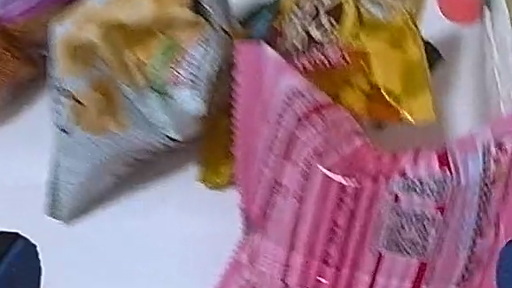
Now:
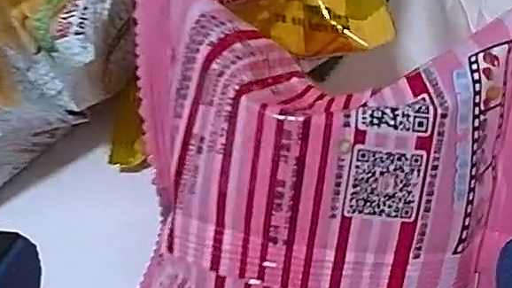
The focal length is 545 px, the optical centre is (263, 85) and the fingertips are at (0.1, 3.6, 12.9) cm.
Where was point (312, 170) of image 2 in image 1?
[359, 218]
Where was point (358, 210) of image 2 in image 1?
[389, 249]
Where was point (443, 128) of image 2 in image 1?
[456, 197]
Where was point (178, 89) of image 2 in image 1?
[268, 144]
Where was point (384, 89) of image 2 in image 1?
[421, 156]
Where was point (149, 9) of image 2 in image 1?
[247, 77]
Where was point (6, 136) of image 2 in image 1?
[115, 154]
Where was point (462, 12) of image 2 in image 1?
[496, 89]
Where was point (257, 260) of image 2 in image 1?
[313, 276]
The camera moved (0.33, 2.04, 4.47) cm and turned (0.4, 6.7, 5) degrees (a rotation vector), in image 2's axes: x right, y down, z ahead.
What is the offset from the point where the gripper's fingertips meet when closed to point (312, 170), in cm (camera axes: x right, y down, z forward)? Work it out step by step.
Same point in image 1: (359, 218)
Lens distortion: too large to triangulate
Depth ≈ 11.1 cm
Right of the camera = (x − centre x) × depth ÷ focal length = (312 − 263) × 11.1 ÷ 545 = 1.0 cm
Down from the camera = (y − centre y) × depth ÷ focal length = (170 − 85) × 11.1 ÷ 545 = 1.7 cm
Offset = (right, down, depth) − fingertips = (1.0, 1.7, 11.1) − (0.1, 3.6, 12.9) = (0.9, -1.9, -1.8) cm
Between the fingers? no
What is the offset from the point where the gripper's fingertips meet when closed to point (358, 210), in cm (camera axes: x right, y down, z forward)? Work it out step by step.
Same point in image 1: (389, 249)
Lens distortion: too large to triangulate
Depth ≈ 11.0 cm
Right of the camera = (x − centre x) × depth ÷ focal length = (358 − 263) × 11.0 ÷ 545 = 1.9 cm
Down from the camera = (y − centre y) × depth ÷ focal length = (210 − 85) × 11.0 ÷ 545 = 2.5 cm
Offset = (right, down, depth) − fingertips = (1.9, 2.5, 11.0) − (0.1, 3.6, 12.9) = (1.8, -1.1, -1.9) cm
Between the fingers? maybe
